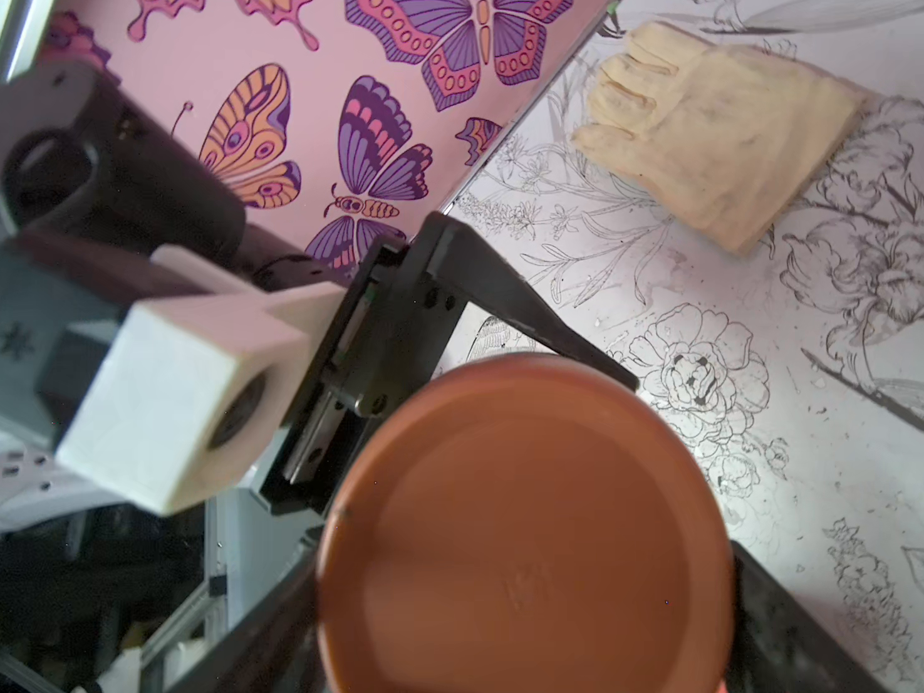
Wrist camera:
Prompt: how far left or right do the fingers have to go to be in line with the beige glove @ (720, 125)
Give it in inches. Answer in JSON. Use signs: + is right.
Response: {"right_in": 6.4}

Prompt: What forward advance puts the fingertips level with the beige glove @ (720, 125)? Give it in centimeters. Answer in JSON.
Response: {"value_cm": 33.0}

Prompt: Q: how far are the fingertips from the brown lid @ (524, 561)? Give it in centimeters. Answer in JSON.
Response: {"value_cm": 1.8}

